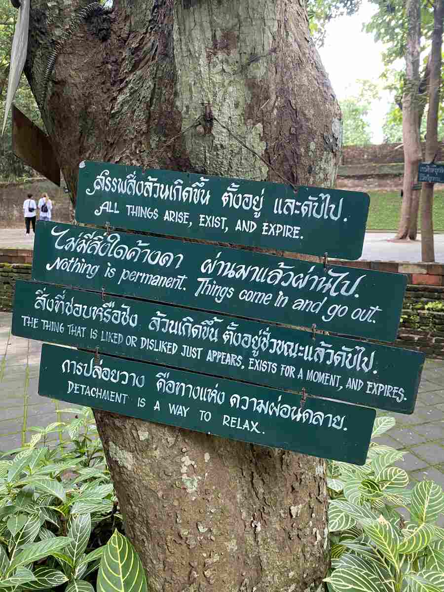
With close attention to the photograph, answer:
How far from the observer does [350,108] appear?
41281 mm

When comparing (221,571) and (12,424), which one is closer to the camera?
(221,571)

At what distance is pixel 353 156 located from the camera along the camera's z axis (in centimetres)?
2262

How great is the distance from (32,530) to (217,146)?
1.49 m

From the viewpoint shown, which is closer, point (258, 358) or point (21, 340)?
point (258, 358)

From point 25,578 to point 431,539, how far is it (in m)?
1.32

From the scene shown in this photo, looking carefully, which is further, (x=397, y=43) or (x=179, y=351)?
(x=397, y=43)

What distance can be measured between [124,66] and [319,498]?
1.52 m

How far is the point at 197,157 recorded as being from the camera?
127 cm

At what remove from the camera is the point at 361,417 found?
123 cm

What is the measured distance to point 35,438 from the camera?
7.69ft

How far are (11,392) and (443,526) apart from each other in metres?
3.65

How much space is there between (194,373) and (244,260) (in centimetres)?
36

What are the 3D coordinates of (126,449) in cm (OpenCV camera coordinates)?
(-30, 47, 142)

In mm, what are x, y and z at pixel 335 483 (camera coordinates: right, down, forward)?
(497, 817, 2014)

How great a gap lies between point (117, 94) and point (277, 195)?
56cm

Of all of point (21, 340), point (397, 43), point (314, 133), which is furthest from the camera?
point (397, 43)

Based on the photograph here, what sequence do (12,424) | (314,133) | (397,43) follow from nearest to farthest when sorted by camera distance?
(314,133), (12,424), (397,43)

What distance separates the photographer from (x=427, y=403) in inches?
160

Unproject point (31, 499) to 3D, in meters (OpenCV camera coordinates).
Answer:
(-0.77, 0.83, 1.87)

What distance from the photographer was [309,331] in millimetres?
1260

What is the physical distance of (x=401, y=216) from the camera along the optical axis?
40.2 ft

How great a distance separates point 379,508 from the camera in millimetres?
1861
